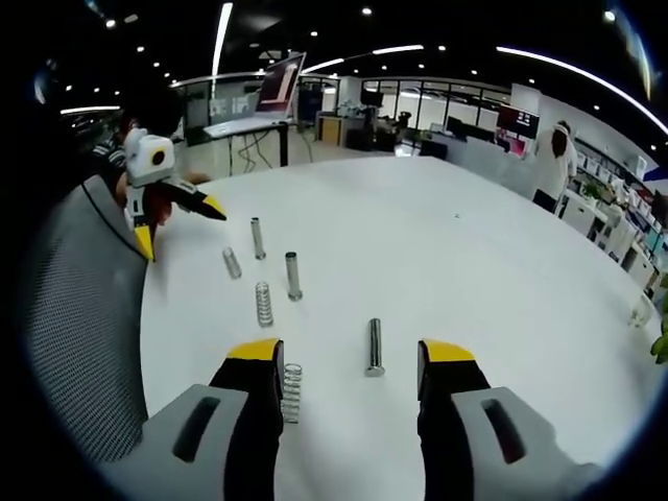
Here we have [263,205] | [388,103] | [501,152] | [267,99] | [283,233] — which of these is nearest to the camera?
[283,233]

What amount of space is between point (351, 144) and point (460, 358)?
496.0 cm

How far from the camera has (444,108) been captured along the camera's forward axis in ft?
13.563

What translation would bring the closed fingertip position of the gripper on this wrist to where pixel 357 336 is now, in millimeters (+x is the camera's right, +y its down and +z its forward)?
(10, 26, 81)

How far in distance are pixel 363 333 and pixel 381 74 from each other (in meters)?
6.551

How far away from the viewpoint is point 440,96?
4.050m

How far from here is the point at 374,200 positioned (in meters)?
0.491

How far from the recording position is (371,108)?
14.126 feet

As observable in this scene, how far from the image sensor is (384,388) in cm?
16.0

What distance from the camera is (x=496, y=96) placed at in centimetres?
309.0

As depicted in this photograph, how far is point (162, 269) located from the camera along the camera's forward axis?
0.827 feet

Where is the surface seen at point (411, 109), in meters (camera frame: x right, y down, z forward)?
(1.769, -3.581, 4.709)

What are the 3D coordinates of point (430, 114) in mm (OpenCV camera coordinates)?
(2151, -3290, 4430)

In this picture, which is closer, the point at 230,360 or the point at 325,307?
the point at 230,360

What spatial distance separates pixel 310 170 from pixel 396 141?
4.541 m

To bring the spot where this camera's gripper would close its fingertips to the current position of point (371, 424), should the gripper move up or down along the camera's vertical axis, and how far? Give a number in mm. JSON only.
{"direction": "down", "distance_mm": 77}

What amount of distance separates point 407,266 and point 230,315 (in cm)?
23.7

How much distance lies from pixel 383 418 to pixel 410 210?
409 mm

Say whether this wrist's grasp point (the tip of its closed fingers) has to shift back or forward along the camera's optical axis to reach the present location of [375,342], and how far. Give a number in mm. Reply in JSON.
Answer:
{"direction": "forward", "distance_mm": 67}

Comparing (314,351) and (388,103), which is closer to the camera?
(314,351)

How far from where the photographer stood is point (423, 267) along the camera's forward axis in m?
0.303

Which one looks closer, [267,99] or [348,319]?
[348,319]

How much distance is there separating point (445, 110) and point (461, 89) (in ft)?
2.423

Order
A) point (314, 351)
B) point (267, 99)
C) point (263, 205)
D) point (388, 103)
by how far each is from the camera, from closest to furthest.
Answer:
point (314, 351), point (263, 205), point (267, 99), point (388, 103)

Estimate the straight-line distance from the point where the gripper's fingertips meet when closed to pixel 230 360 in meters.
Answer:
0.072

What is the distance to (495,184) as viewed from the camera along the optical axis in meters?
0.835

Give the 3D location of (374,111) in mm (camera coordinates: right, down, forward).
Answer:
(705, -3103, 4310)
